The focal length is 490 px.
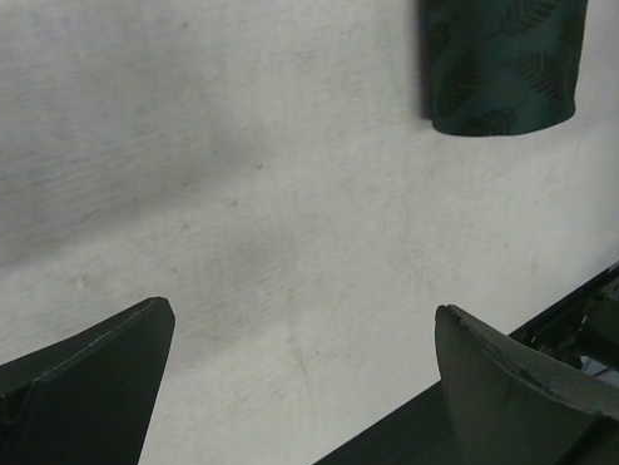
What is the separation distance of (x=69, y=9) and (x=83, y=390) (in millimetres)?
131

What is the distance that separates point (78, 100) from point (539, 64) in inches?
7.58

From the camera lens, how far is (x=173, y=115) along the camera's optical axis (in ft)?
0.647

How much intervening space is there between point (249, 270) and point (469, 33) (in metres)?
0.149

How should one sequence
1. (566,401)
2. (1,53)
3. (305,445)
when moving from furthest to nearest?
1. (305,445)
2. (1,53)
3. (566,401)

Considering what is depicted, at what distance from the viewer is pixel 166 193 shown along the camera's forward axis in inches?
8.08

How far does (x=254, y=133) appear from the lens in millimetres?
220

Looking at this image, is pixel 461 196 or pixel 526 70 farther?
pixel 461 196

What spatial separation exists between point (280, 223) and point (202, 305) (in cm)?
5.4

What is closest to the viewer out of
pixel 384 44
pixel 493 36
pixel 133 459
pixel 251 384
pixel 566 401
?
pixel 566 401

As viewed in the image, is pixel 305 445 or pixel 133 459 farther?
pixel 305 445

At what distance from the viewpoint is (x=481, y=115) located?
0.233 m

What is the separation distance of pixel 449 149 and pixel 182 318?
0.183 metres

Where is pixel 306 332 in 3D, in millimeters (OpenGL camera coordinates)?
(-2, -57, -278)

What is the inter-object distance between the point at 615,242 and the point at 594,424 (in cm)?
50.9

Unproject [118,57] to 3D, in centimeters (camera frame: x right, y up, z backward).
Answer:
(-6.8, 6.3, -17.9)

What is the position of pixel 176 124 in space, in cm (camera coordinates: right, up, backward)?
(-5.3, 4.3, -19.9)

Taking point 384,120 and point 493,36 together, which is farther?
point 384,120

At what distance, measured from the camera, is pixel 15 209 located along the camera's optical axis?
0.175 metres

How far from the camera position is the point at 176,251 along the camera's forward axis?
216 millimetres

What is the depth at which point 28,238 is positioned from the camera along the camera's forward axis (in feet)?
0.592

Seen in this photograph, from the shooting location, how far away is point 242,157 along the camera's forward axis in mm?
221

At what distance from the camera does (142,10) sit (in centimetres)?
17.9
